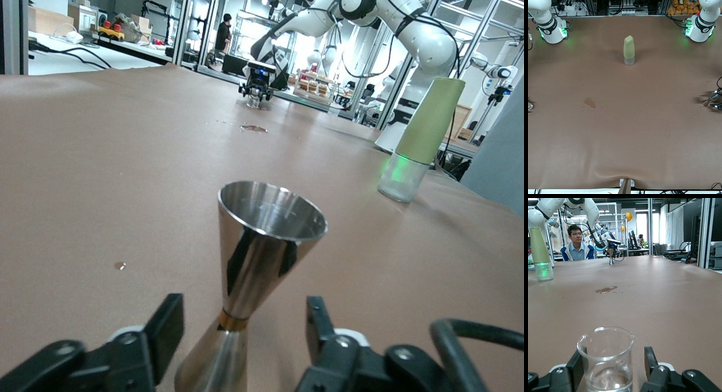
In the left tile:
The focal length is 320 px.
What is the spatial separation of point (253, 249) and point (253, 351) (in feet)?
0.39

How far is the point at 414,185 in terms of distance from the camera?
616 millimetres

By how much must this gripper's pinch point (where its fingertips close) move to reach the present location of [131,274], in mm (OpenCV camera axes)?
(-91, -5, 76)

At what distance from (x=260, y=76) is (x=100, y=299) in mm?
1160

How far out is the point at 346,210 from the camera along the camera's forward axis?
0.50 metres

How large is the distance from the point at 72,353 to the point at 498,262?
1.888 feet

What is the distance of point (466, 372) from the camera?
120mm

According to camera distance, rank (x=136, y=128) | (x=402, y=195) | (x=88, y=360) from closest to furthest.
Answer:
(x=88, y=360)
(x=136, y=128)
(x=402, y=195)

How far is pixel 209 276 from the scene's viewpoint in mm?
263

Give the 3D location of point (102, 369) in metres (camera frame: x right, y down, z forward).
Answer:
(-0.053, 0.056, 0.104)

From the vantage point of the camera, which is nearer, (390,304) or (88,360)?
(88,360)

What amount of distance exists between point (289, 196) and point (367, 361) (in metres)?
0.08

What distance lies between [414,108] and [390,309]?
3.155 feet

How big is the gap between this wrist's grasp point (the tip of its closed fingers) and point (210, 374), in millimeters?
35

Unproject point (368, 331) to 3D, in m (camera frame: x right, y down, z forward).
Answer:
(0.086, 0.109, 0.261)

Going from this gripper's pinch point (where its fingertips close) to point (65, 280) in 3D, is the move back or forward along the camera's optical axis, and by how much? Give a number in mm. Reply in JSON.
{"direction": "forward", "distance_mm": 51}

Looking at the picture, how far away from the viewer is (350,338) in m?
0.11

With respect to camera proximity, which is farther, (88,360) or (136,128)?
(136,128)

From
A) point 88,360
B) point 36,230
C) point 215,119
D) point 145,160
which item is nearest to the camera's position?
point 88,360

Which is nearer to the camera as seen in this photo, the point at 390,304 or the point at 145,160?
the point at 390,304

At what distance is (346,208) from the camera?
1.664 ft

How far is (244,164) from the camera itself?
557 mm

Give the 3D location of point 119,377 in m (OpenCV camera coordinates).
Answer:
(-0.040, 0.049, 0.087)

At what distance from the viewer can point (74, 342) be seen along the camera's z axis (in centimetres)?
11.0

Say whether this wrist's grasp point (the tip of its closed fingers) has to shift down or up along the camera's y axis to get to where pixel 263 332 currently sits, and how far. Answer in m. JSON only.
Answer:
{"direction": "down", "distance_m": 0.033}

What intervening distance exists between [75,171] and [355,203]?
16.29 inches

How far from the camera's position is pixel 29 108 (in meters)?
0.49
